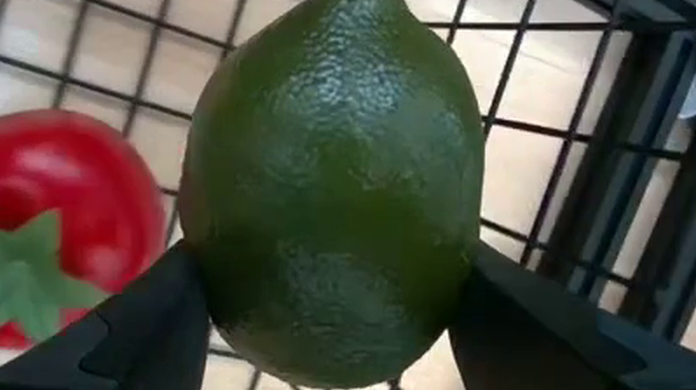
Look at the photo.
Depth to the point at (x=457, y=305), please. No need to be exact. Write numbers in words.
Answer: four inches
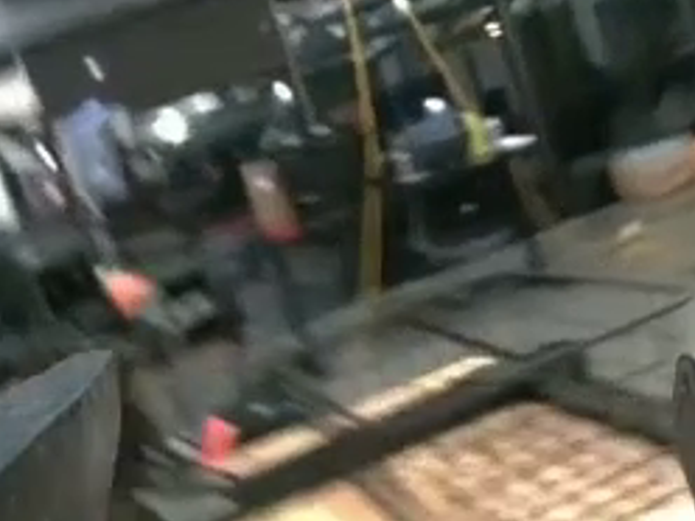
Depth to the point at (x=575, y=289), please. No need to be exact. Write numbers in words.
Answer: one hundred sixty-eight inches
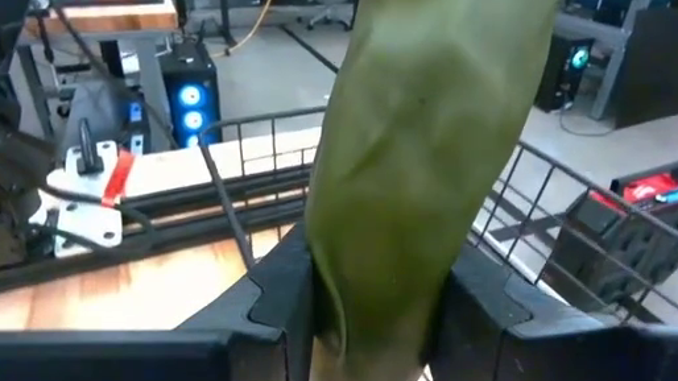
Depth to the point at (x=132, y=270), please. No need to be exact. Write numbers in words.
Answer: fourteen inches
